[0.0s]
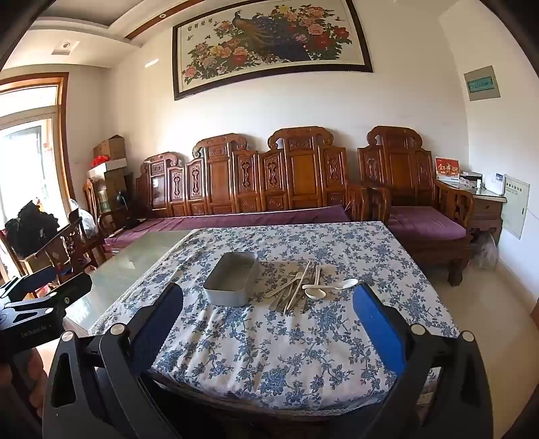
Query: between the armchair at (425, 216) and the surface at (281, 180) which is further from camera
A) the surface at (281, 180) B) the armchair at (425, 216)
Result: A)
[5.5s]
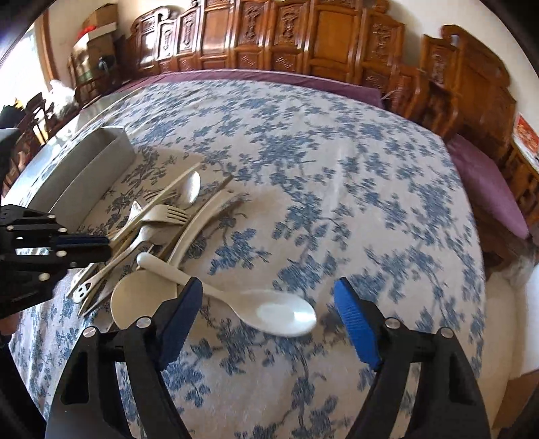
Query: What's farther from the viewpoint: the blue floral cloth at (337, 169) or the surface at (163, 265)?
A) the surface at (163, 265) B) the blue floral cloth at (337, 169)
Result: B)
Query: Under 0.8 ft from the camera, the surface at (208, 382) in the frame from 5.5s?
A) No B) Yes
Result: B)
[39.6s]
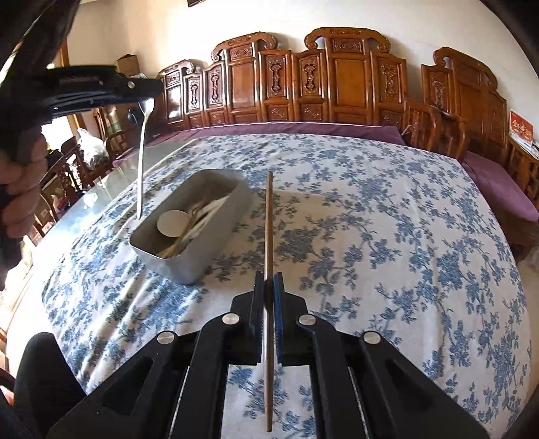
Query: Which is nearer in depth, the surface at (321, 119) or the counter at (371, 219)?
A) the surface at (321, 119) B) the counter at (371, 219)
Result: B)
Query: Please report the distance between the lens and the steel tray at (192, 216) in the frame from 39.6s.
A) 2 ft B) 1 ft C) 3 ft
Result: B)
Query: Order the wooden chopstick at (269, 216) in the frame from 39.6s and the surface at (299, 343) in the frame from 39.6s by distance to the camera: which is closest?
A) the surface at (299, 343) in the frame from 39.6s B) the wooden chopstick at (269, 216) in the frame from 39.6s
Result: A)
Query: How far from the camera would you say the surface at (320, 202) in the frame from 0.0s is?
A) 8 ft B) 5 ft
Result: B)
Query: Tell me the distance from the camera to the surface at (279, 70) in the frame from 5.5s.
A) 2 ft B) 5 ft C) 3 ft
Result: C)
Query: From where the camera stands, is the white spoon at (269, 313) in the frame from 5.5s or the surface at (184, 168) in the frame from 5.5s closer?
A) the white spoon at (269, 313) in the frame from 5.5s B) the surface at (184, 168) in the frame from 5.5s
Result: A)
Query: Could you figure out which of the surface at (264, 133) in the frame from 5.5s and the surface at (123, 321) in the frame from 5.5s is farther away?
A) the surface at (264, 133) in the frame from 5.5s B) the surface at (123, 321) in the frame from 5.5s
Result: A)
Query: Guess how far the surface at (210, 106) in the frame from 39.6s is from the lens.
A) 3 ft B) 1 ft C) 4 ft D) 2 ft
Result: C)
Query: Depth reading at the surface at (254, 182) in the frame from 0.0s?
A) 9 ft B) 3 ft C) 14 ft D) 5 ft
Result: D)
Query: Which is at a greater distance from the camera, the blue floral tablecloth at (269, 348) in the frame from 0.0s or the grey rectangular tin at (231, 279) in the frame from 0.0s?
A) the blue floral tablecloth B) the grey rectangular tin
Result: B)
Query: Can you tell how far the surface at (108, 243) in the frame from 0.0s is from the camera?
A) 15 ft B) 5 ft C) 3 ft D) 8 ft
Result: B)
